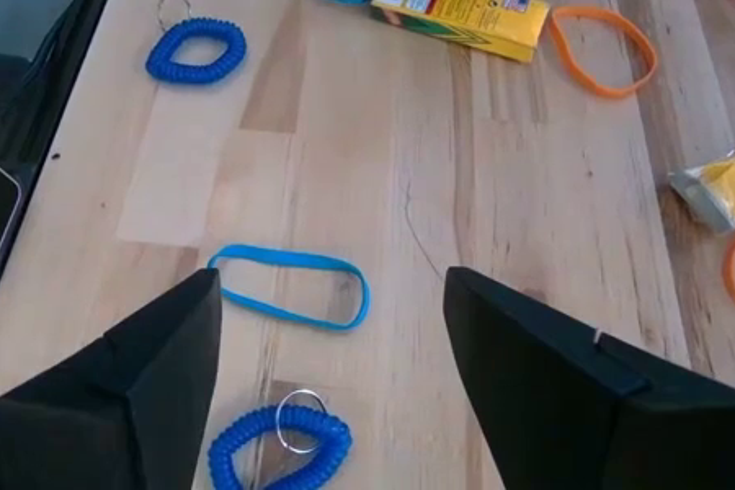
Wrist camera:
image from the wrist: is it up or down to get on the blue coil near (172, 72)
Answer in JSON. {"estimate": "up"}
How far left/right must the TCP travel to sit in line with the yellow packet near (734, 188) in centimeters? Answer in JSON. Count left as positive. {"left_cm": -18.7}
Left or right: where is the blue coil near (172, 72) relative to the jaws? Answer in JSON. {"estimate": "left"}
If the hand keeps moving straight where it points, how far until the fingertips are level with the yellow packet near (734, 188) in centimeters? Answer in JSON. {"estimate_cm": 12.7}
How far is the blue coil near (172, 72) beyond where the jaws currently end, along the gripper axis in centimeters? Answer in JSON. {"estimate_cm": 20.9}
